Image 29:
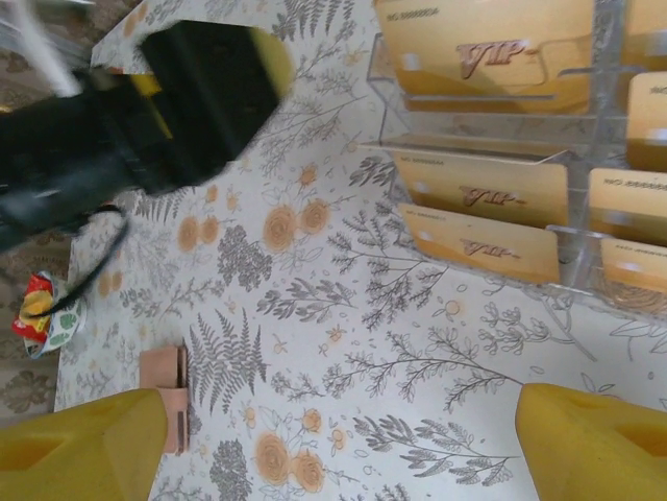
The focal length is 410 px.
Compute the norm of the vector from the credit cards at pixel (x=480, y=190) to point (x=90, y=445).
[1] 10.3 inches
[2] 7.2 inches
[2]
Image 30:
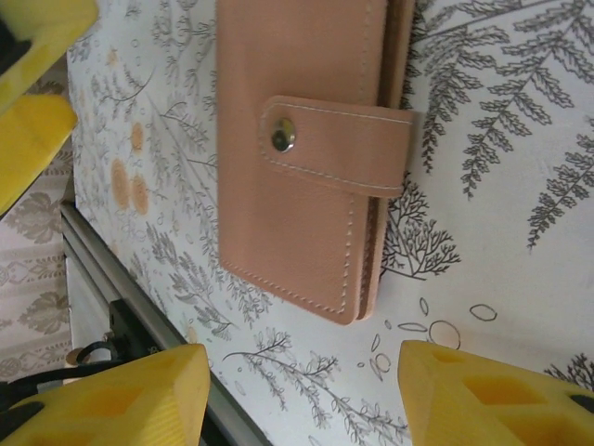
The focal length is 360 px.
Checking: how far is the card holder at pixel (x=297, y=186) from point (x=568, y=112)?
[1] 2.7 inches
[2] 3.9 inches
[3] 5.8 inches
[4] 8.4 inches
[1]
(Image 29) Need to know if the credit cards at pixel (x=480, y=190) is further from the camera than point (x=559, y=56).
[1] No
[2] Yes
[2]
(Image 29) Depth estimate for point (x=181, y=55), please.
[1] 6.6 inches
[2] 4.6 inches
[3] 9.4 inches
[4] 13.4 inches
[1]
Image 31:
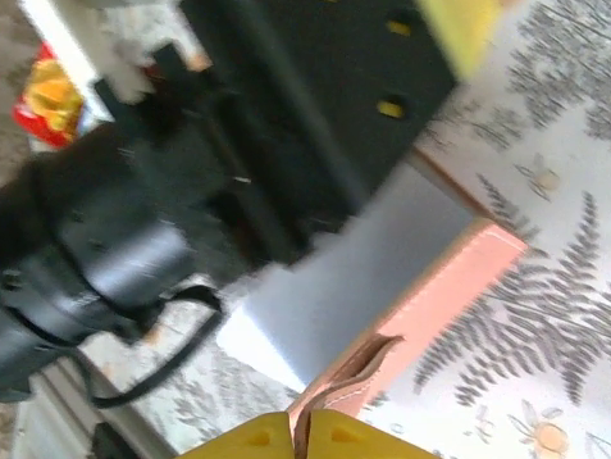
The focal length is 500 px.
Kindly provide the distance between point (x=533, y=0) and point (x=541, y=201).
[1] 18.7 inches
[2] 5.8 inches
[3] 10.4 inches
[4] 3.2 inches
[4]
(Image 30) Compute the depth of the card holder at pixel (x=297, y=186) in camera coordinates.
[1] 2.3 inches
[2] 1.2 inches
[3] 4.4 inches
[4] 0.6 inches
[3]
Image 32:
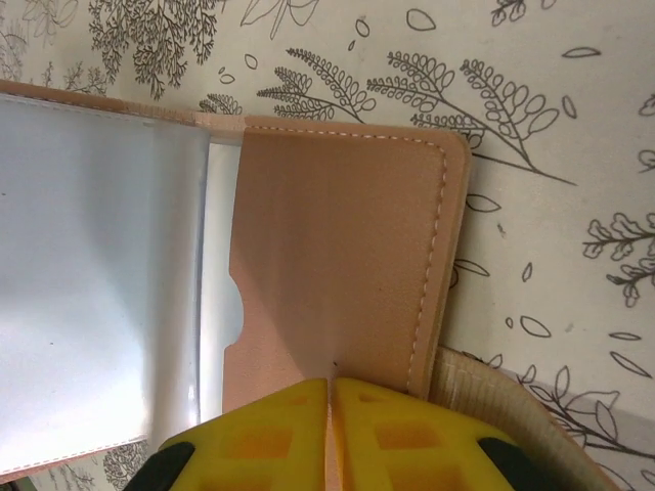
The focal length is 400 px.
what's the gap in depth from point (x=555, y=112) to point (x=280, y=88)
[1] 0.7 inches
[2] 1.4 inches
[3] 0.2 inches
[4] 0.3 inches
[2]
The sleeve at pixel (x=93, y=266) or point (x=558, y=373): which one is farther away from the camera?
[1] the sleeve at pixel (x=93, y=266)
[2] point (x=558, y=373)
[1]
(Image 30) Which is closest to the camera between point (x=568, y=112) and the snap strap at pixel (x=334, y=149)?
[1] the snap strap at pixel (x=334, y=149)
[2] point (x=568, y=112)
[2]
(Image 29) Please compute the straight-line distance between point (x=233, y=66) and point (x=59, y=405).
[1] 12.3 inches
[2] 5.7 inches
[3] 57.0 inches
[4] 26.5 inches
[4]
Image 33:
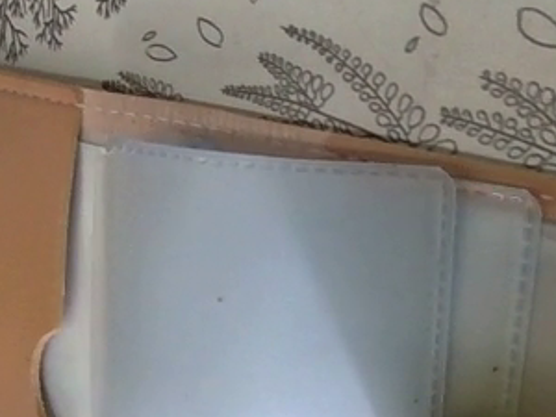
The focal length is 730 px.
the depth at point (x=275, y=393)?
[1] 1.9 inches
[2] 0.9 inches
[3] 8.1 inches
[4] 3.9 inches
[4]
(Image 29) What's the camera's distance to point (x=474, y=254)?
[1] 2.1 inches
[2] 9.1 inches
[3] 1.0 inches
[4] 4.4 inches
[2]
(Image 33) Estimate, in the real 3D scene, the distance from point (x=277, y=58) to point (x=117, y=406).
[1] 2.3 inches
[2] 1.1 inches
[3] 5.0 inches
[1]
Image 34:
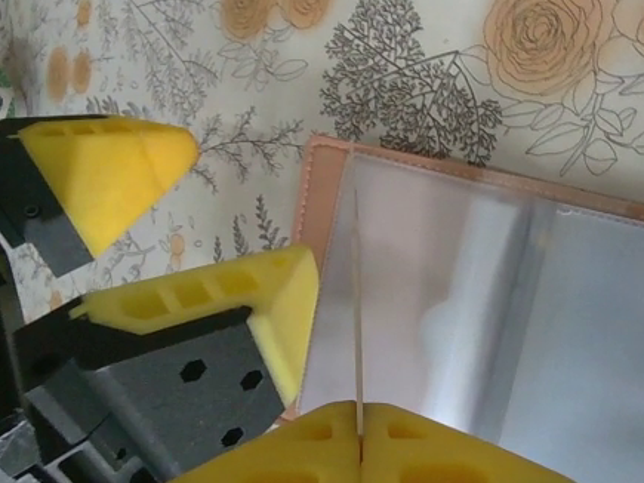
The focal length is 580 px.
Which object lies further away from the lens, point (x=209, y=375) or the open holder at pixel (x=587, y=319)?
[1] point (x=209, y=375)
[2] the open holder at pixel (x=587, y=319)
[2]
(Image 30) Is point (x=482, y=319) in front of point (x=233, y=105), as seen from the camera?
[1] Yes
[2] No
[1]
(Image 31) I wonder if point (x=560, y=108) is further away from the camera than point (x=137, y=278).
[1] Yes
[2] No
[1]
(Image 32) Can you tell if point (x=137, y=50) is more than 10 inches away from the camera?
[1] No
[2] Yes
[1]
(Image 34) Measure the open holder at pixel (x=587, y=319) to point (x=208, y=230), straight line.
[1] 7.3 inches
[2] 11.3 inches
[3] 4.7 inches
[1]
